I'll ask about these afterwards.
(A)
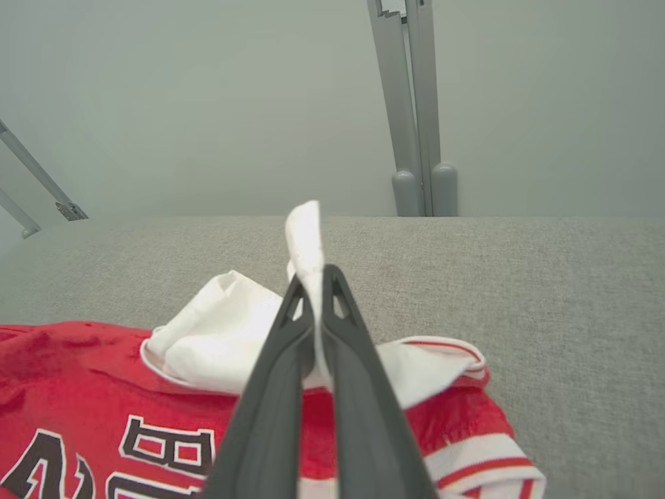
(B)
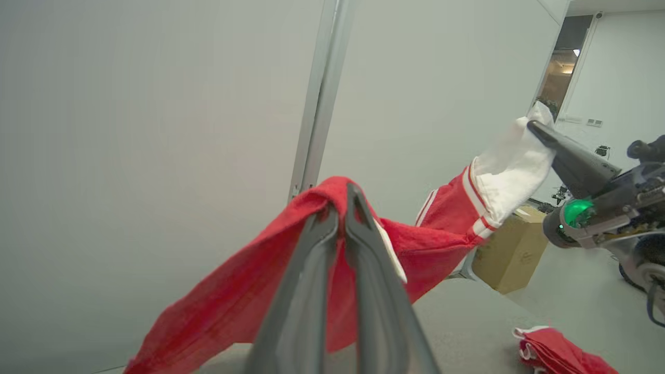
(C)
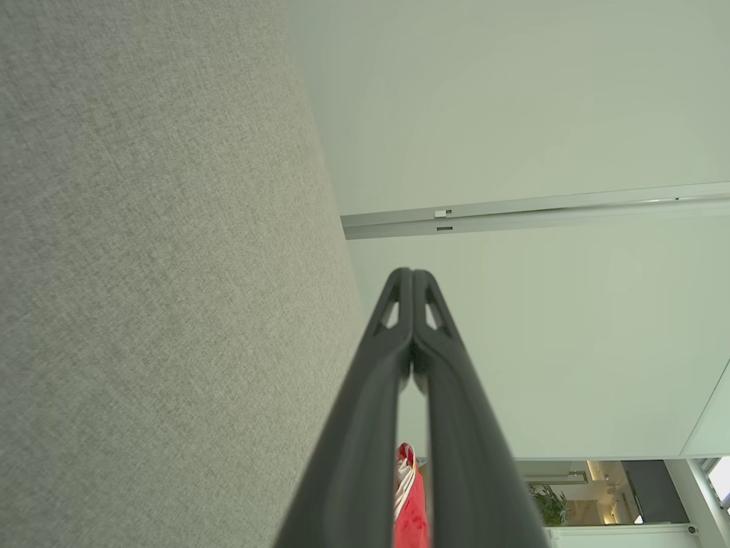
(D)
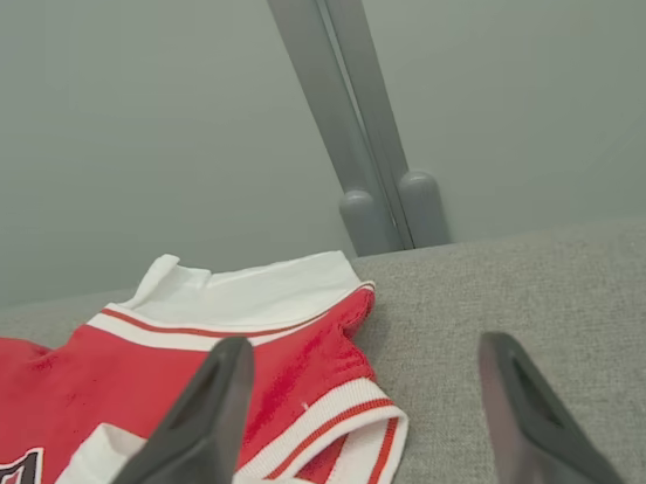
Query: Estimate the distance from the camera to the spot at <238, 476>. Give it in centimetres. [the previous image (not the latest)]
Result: 22.7 cm
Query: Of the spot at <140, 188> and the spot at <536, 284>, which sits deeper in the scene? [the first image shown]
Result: the spot at <140, 188>
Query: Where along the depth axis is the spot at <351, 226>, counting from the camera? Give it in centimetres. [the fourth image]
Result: 57.3 cm
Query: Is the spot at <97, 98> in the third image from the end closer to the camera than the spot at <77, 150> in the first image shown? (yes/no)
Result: yes
